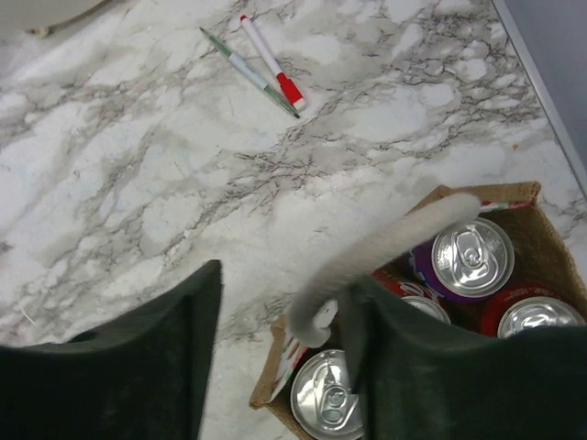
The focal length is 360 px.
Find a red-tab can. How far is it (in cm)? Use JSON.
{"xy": [520, 307], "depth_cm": 23.2}
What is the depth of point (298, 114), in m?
0.364
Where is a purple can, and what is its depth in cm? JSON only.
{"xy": [465, 265], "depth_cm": 23.9}
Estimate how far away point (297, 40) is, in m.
0.364
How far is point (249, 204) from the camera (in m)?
0.366
